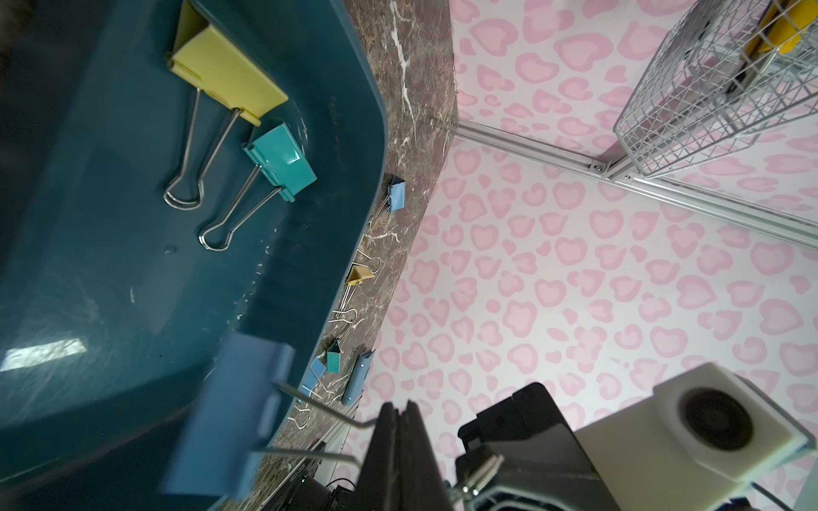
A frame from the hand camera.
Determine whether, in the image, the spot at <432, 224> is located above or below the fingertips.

above

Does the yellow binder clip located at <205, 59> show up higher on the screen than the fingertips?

yep

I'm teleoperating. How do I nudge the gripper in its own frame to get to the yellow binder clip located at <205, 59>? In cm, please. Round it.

8 cm to the left / 10 cm up / 8 cm forward

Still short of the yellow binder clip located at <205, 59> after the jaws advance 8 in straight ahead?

nope

